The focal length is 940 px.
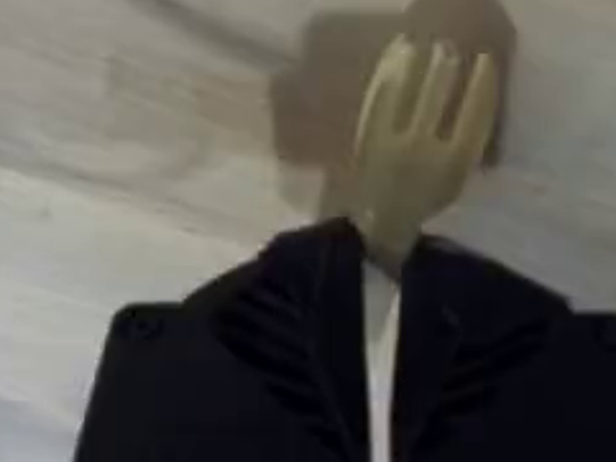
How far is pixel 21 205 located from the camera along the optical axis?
0.786 ft

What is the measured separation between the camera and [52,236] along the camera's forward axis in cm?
24.6

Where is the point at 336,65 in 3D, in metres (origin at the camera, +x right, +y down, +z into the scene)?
(0.006, -0.036, 0.200)

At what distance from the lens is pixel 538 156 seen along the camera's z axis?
0.695 ft

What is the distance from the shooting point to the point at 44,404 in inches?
11.63

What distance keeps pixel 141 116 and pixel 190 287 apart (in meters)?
0.056

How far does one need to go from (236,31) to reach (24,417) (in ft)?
0.527

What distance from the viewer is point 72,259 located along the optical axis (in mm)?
251

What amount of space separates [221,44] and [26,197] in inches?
2.78

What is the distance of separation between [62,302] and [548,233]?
13.2 cm

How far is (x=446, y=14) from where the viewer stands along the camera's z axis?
18.9 cm

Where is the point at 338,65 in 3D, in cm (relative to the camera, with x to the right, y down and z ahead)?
(0.7, -3.6, 20.0)

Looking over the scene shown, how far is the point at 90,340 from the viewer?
0.273 metres

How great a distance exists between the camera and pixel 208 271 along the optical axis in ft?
0.817

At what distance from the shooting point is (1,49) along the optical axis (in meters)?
0.209

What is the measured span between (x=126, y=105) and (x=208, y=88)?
0.066 feet

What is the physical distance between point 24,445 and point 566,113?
20.7cm

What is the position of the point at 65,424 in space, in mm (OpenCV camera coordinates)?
(-76, 61, 302)
